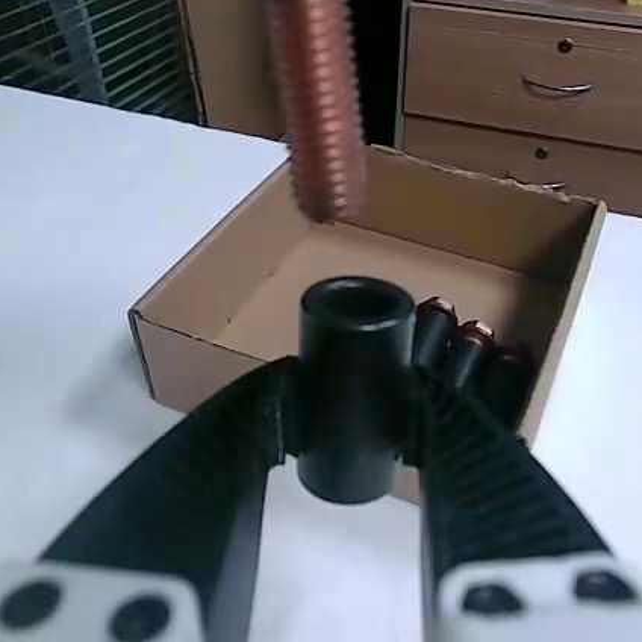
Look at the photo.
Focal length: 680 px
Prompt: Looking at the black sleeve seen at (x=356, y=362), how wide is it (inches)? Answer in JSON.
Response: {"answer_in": 0.8}

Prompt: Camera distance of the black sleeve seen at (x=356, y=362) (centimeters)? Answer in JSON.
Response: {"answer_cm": 11.9}

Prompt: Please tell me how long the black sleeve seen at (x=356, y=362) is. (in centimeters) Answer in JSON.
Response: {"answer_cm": 4.4}

